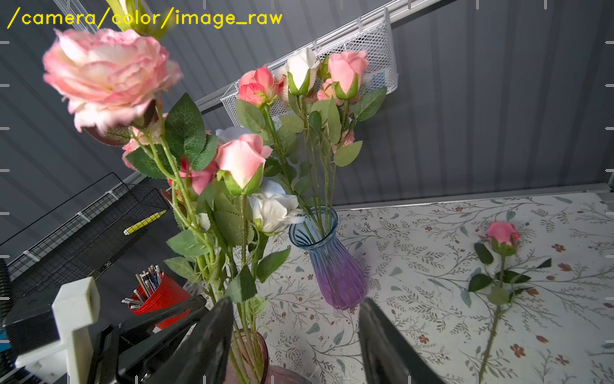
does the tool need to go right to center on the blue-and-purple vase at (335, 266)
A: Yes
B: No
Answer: A
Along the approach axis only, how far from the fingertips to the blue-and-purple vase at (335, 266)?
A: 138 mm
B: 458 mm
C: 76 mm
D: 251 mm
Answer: D
